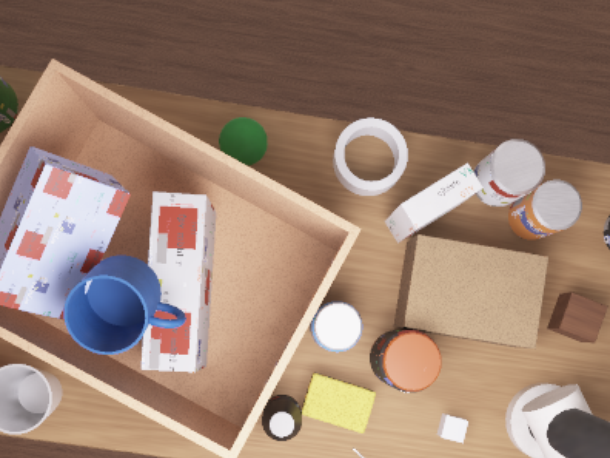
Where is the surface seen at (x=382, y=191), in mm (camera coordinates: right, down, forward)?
(110, -52, 1145)

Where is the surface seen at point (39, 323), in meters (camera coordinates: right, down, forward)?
(-0.351, 0.125, 1.077)

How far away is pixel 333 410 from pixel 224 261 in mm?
257

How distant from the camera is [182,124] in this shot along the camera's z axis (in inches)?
45.69

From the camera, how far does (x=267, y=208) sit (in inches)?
43.67

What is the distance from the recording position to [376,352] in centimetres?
104.7

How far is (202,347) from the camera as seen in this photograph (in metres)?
1.045

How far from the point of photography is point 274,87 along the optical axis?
205.8 cm

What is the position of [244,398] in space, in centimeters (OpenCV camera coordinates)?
(-8.4, 23.5, 111.2)

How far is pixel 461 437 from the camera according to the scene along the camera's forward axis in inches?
42.73

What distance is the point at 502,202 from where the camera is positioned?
1117mm

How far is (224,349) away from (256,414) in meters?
0.233

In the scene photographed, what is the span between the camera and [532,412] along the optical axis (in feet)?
3.312

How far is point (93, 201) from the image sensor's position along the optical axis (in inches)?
36.05
